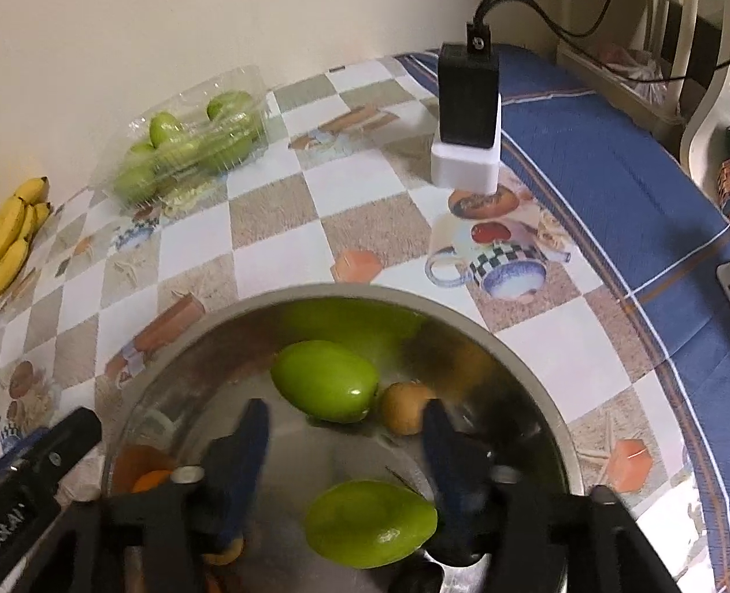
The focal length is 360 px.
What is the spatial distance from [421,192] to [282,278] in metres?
0.12

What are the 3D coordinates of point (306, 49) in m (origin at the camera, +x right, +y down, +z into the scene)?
(-0.066, -0.303, 0.353)

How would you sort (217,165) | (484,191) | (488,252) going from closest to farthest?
(488,252), (484,191), (217,165)

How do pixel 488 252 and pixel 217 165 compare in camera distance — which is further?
pixel 217 165

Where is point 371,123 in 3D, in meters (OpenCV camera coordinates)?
(0.008, -0.159, 0.300)

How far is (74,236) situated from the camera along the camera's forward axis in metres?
0.31

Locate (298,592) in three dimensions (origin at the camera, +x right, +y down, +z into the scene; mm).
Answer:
(-30, 144, 126)

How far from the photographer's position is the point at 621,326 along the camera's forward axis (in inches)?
6.71

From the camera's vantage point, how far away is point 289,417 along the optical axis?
0.17 metres

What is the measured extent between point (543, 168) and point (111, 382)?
0.36 meters

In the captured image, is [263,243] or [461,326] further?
[263,243]

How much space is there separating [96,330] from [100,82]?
31.4 centimetres

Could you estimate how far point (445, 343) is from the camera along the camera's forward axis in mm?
160

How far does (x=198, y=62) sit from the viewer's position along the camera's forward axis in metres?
0.32

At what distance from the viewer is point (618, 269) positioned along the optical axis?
0.625ft

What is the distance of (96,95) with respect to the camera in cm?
29.1

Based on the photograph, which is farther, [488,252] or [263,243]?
[263,243]

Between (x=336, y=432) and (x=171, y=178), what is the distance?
0.27m

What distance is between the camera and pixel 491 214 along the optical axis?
8.92 inches

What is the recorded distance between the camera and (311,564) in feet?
0.44

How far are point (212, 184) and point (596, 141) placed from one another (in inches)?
14.22

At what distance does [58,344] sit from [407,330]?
302 millimetres

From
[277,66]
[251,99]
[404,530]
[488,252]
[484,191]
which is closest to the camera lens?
[404,530]
